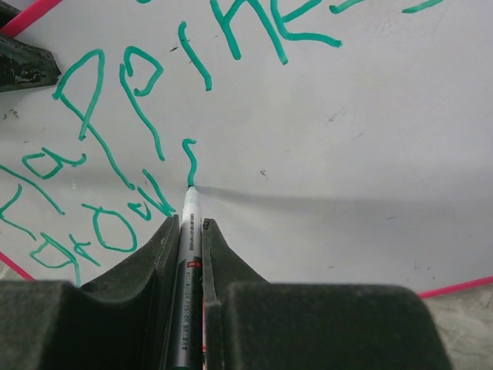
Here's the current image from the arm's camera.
Whether the whiteboard seen at x=358, y=135 is to the gripper's right. (yes/no)
=> Yes
how much distance between gripper fingers and the marker seen at x=183, y=341
Answer in metres.
=> ~0.071 metres
how far do the fingers have to go forward to get to the whiteboard seen at x=358, y=135
Answer in metres.
=> ~0.045 metres
